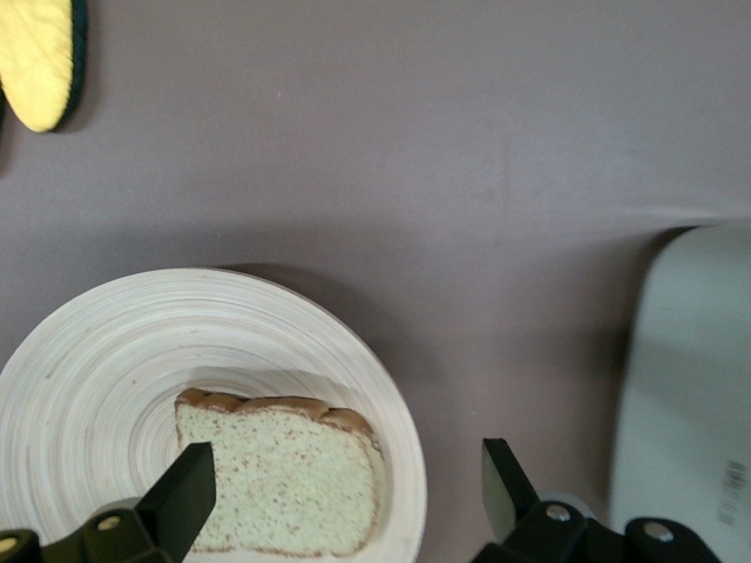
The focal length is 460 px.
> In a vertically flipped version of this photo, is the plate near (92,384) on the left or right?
Left.
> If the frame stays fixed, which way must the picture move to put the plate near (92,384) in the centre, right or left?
Right.
